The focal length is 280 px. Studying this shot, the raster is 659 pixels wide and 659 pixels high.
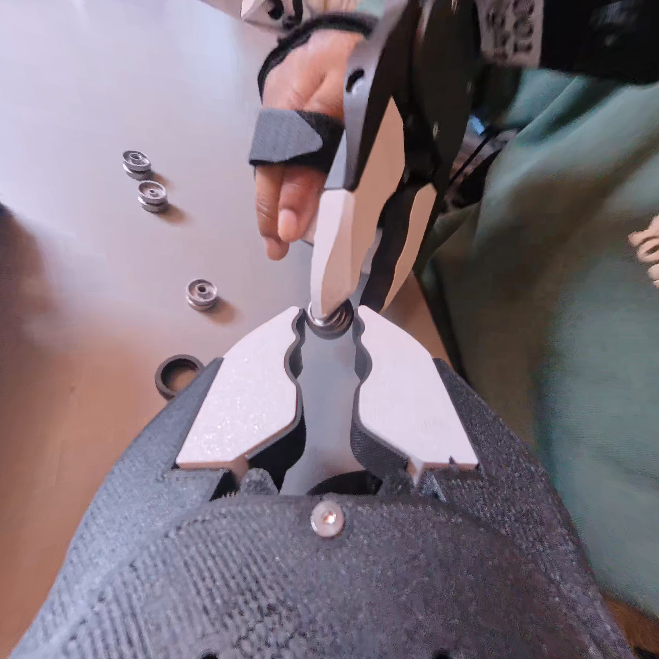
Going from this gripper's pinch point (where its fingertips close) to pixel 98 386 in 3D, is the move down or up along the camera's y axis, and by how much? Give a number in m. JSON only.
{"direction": "down", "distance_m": 0.037}

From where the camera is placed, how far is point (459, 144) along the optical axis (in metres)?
0.160

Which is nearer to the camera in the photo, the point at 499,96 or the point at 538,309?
the point at 538,309

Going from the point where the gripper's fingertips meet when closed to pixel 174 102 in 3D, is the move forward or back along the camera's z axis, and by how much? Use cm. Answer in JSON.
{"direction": "forward", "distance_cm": 11.9}

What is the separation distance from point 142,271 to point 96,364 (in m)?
0.063

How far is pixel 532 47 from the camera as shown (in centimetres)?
11.9

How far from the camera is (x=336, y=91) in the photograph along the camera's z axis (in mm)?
123

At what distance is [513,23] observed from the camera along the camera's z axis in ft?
0.383

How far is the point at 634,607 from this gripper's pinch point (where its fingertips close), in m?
0.242

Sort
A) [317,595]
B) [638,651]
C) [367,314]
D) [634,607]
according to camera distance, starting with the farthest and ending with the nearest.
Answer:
[638,651] > [634,607] > [367,314] > [317,595]

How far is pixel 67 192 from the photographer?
176mm

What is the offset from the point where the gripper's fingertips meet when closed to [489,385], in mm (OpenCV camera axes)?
(126, 53, 72)

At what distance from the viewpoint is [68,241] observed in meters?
0.161

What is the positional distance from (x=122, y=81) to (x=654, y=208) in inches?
16.12

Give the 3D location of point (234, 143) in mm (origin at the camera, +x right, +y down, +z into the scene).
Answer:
(-93, -182, 271)

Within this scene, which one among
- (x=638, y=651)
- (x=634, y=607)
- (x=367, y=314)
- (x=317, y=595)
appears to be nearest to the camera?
(x=317, y=595)

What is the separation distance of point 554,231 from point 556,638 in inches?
9.10

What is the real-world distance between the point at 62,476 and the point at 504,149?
39.5 cm

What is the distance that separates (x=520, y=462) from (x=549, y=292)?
17.6 centimetres

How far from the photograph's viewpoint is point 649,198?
0.157 metres

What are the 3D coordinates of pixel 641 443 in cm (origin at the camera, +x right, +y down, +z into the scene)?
(16.6, 6.1, 14.7)

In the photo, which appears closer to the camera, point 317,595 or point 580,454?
point 317,595

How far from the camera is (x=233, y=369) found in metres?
0.089

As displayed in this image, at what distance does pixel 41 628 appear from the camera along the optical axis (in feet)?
0.134

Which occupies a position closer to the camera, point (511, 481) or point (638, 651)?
point (511, 481)

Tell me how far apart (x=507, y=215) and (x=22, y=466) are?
0.326m

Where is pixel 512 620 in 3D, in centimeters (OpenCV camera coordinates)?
(2.6, 4.1, 3.9)
